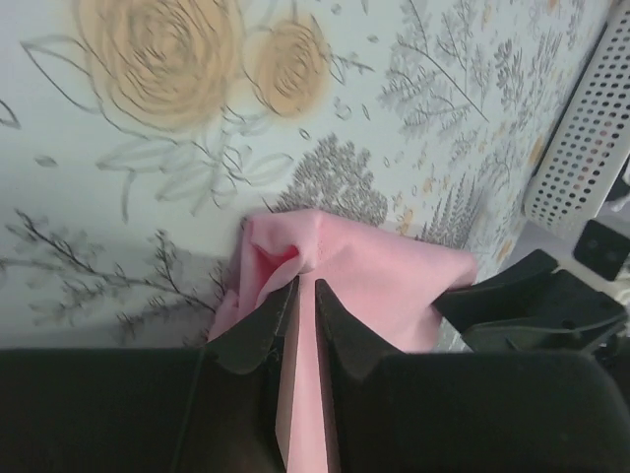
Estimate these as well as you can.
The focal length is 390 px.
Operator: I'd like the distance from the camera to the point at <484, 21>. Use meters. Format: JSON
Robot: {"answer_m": 0.208}
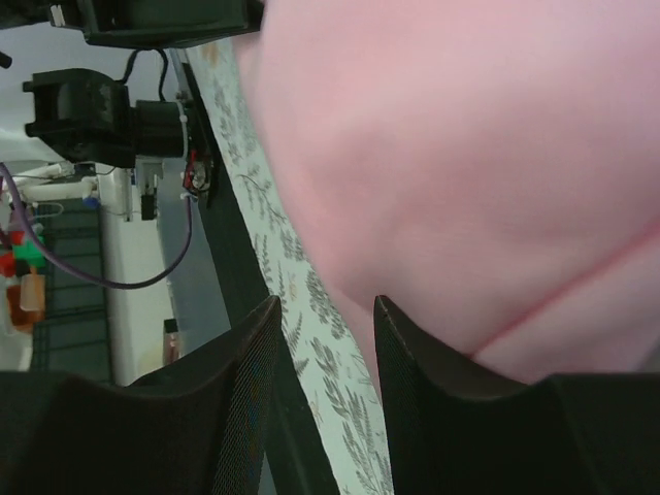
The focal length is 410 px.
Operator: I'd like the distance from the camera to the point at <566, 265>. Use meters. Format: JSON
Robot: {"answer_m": 0.092}
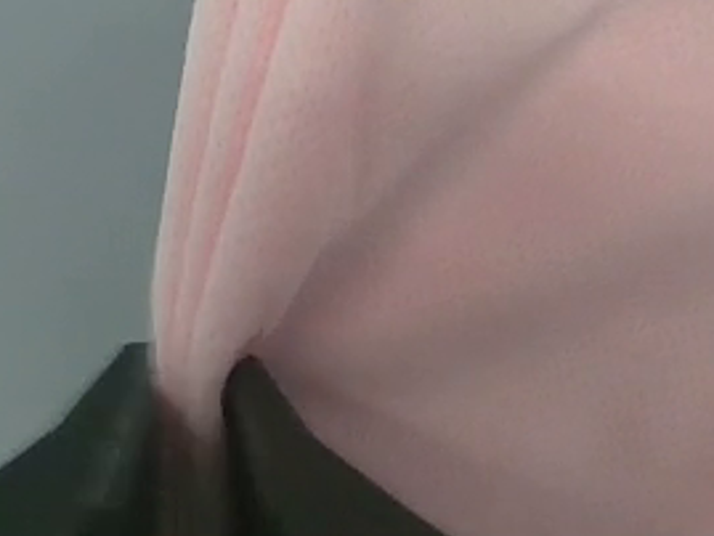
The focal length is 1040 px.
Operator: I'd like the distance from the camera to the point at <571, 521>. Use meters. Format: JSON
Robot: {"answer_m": 0.172}
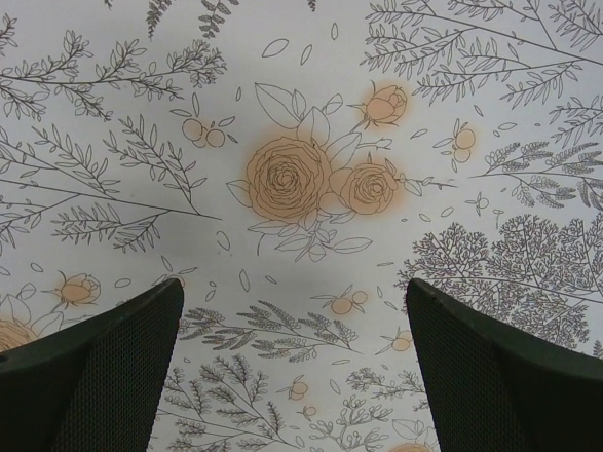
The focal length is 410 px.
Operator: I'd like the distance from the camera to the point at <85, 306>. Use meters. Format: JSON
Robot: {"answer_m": 0.200}
